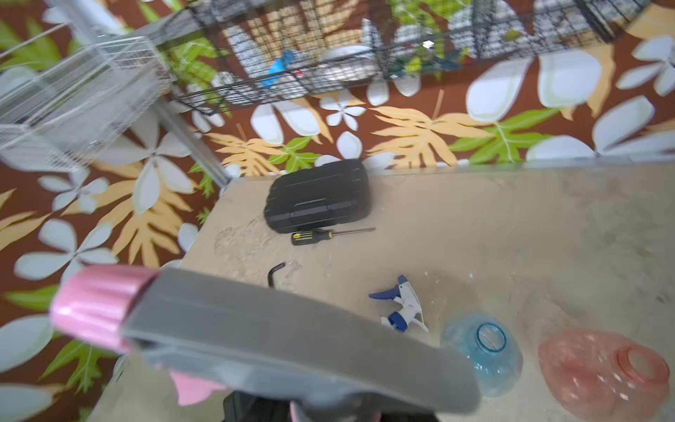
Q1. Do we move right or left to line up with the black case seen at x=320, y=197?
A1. left

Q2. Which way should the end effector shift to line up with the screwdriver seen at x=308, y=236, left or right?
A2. left

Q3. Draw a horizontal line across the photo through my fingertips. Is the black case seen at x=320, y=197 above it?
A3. yes

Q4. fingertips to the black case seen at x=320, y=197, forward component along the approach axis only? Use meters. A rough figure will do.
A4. roughly 0.42 meters

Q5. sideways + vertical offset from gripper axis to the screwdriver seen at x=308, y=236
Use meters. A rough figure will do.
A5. 0.07 meters to the left and 0.20 meters down

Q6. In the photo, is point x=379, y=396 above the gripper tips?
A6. no

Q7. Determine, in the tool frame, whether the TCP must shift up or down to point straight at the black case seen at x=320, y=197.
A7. down

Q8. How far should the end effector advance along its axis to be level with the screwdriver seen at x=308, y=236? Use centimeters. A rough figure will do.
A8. roughly 39 centimeters

